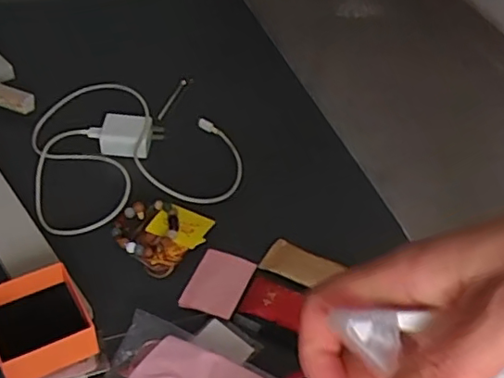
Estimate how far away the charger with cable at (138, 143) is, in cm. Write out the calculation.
Opposite edges: (36, 163), (243, 163)
True size ≈ 22.7 cm
Apparent size = 243 - 36 = 207 px
Focal length ≈ 590 px
Depth = focal length × true size / apparent size = 590 × 22.7 / 207 = 64.7 cm
